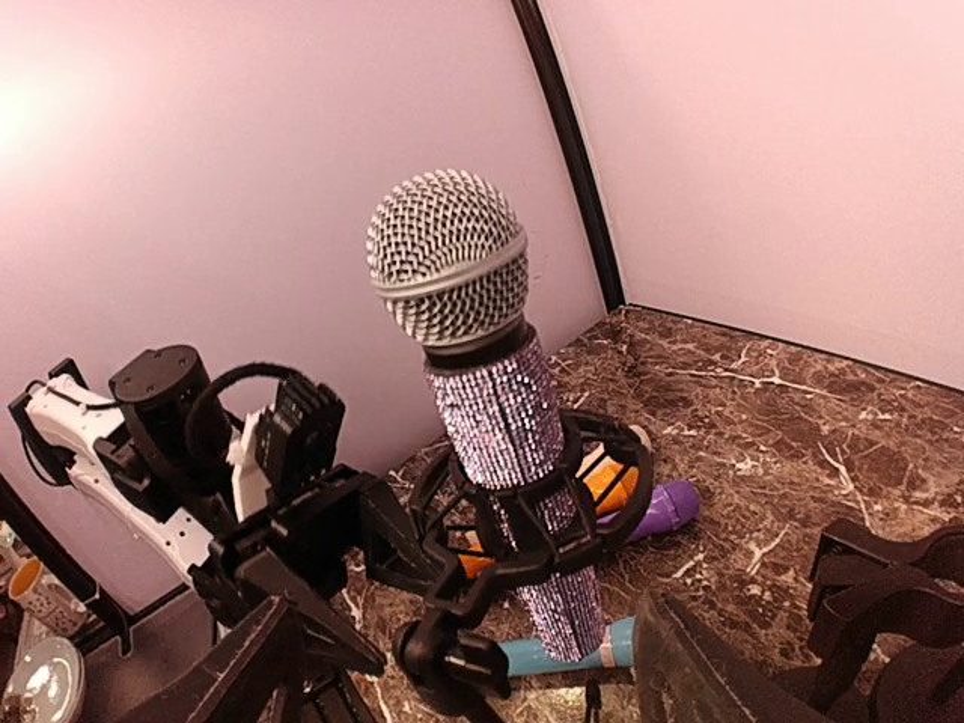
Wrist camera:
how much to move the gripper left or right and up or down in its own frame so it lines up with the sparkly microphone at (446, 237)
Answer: left 0.7 cm, up 5.8 cm
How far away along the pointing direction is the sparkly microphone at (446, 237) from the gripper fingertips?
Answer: ~7.8 cm
